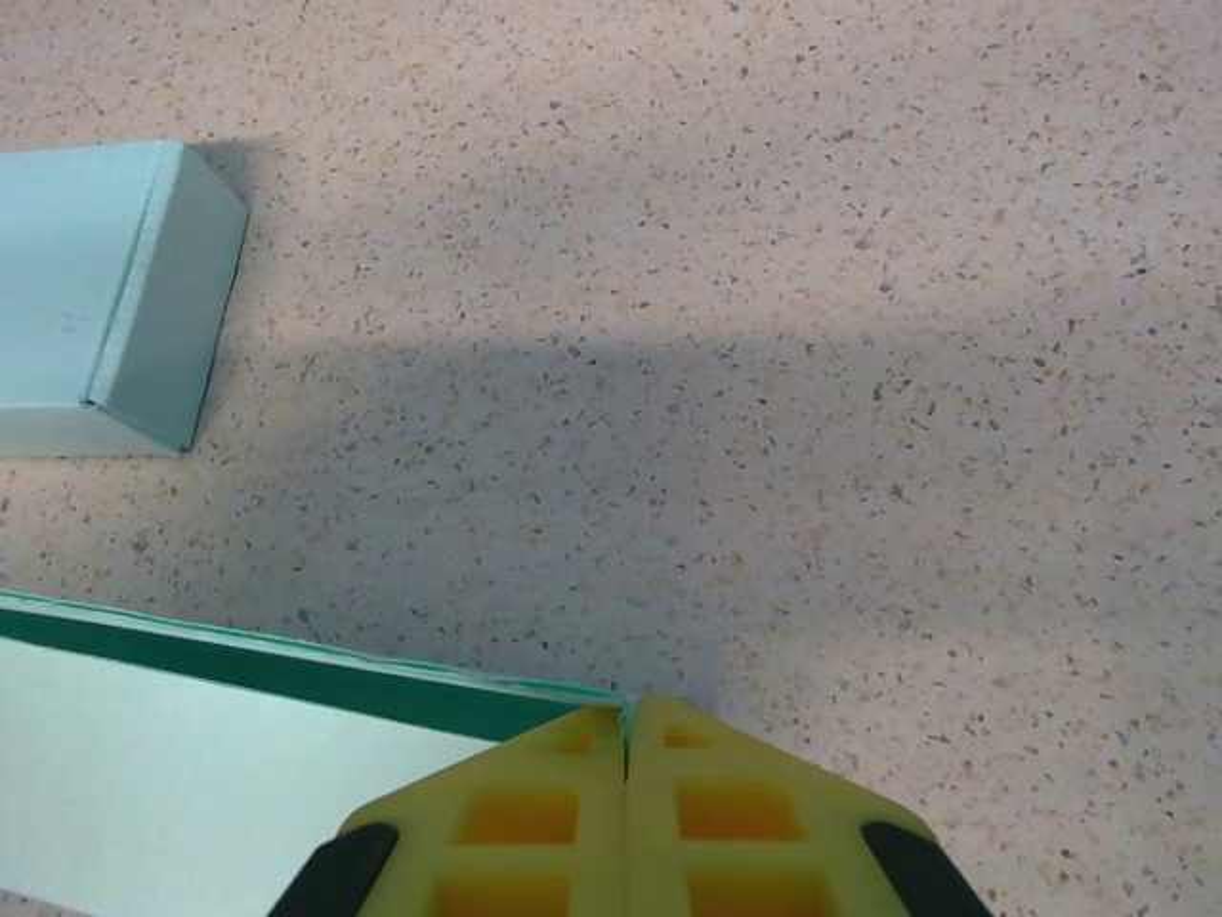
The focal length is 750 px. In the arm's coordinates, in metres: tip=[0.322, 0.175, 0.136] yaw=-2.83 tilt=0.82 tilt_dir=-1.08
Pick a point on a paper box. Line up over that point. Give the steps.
Paper box: at (230, 765)
Spot straight below the gripper: (707, 737)
Gap right in the image ≈ -0.071 m
Gap up in the image ≈ -0.005 m
Image right, in the arm's axes = (cos(yaw), sin(yaw)) = (cos(-2.83), sin(-2.83)) = (-0.952, -0.307)
Image up, in the arm's axes = (-sin(yaw), cos(yaw)) = (0.307, -0.952)
Move = gap right * image right + gap up * image up = -0.071 * (-0.952, -0.307) + (-0.005) * (0.307, -0.952) = (0.066, 0.027) m
New position = tip + move = (0.322, 0.175) + (0.066, 0.027) = (0.388, 0.202) m
Distance to move = sqrt(0.066^2 + 0.027^2) = 0.071 m
Lined up before moving (within 0.02 m)? 0.071 >= 0.02, so no
